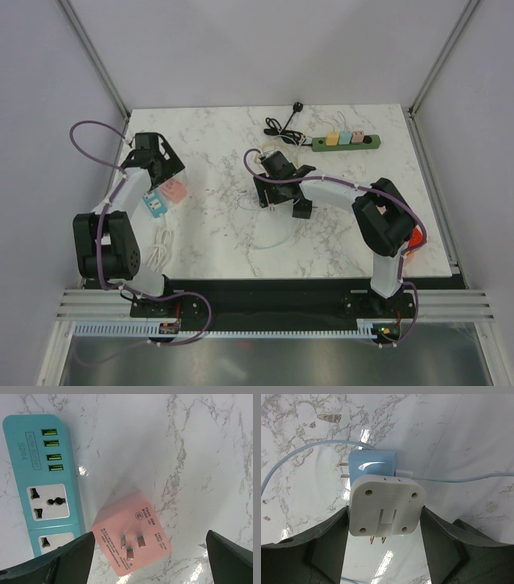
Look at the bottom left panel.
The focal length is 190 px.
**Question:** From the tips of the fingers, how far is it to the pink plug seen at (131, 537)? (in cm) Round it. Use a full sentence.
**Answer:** Right now, the pink plug seen at (131, 537) is 4 centimetres from the gripper tips.

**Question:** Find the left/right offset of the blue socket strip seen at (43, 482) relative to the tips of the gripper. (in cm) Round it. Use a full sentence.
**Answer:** Lining my fingers up with the blue socket strip seen at (43, 482) takes a sideways move of 10 centimetres left.

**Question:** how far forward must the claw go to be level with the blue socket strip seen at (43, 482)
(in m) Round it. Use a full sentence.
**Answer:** Along the gripper's pointing direction, the blue socket strip seen at (43, 482) lies ahead of the fingertips by 0.06 metres.

